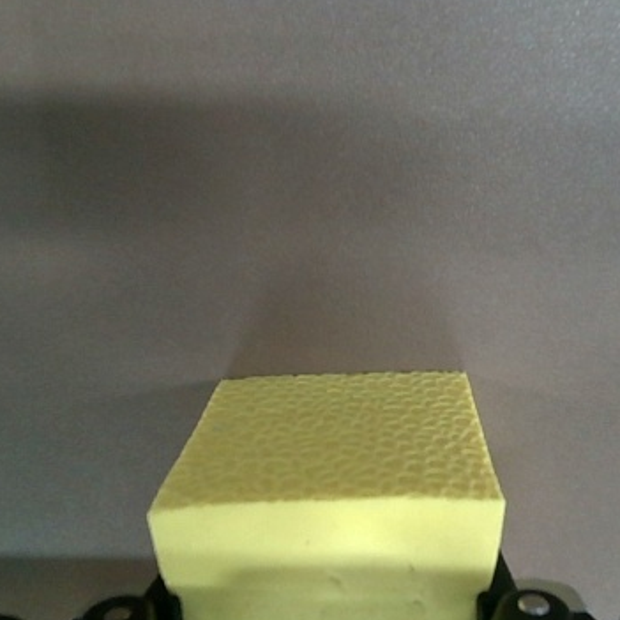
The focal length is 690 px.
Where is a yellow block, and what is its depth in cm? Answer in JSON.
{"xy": [325, 514], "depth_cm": 11.3}
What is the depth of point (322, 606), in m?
0.118
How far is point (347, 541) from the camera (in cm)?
11.5
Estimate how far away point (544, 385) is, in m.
0.169
